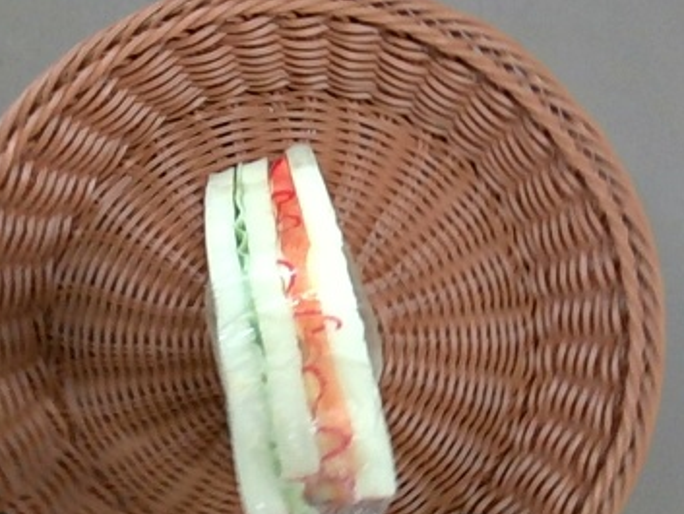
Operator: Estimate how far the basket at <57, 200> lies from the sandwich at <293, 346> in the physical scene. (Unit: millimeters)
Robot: 131 millimetres
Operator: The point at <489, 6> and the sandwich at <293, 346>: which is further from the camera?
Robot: the point at <489, 6>
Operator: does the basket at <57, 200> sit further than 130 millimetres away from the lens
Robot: yes
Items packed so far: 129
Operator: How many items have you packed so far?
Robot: I have packed 129 items so far.
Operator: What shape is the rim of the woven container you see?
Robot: Round
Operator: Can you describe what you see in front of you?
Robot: I'm looking down at a brown woven basket resting on a plain grey surface. Inside it is a sandwich with white bread, a layer of green filling and a layer of orange-red filling.
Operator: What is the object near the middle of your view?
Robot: A sandwich
